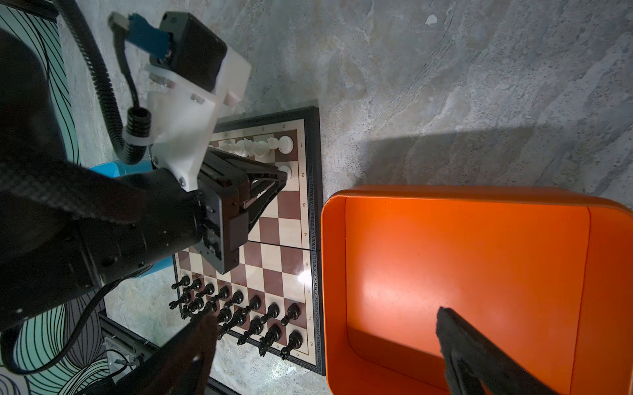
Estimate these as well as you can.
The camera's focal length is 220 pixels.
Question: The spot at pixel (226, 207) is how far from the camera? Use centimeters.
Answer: Approx. 14 cm.

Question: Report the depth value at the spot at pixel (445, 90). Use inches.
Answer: Approx. 7 in.

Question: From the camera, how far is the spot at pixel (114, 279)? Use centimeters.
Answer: Approx. 12 cm.

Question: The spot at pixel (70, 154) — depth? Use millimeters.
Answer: Approx. 588 mm.

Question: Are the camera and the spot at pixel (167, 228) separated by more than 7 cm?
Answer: Yes.

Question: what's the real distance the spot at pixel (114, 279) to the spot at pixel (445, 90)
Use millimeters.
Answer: Approx. 260 mm.

